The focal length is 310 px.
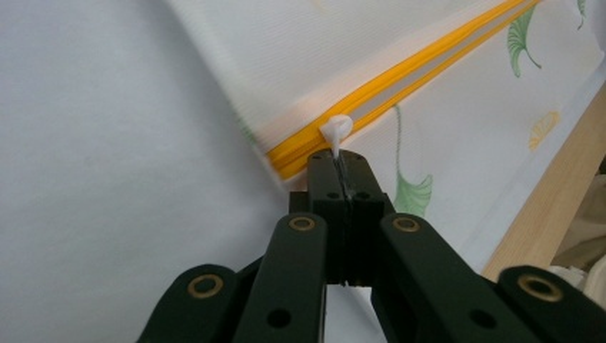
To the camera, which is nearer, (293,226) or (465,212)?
(293,226)

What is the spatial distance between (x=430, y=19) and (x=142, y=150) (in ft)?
0.590

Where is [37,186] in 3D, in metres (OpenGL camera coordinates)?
(-0.086, -0.005, -0.100)

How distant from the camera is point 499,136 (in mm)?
208

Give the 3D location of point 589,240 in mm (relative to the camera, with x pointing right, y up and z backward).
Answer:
(276, -67, -297)

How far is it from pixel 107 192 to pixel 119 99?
3.4cm

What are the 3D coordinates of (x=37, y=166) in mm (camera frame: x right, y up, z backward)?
(-87, 2, -101)

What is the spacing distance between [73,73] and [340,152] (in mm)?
100

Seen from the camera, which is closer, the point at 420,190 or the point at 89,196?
the point at 89,196

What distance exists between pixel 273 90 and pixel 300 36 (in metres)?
0.035

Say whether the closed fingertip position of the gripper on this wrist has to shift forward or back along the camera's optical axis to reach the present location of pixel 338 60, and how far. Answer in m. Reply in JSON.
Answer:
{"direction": "forward", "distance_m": 0.043}

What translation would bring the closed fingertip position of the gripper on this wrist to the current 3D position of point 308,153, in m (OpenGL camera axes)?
(-0.008, 0.009, -0.018)

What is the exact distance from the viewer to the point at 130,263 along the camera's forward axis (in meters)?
0.110

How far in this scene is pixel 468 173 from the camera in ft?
0.625

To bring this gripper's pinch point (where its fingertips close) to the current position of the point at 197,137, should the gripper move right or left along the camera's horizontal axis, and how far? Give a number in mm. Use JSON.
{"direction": "left", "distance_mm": 52}

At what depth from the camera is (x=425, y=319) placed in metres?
0.052

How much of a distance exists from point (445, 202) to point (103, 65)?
179mm

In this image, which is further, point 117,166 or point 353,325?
point 353,325

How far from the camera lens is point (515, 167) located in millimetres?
215

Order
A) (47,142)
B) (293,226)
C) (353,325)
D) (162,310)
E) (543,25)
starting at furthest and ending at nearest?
1. (543,25)
2. (353,325)
3. (47,142)
4. (293,226)
5. (162,310)

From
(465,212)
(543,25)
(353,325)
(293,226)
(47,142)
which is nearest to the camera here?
(293,226)

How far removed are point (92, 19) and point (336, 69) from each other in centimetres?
10.2

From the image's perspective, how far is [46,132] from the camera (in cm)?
10.3

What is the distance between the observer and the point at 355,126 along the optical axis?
152mm

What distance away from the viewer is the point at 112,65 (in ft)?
0.373

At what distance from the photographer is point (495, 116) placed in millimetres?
208

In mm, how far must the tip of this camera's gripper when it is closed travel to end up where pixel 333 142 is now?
19
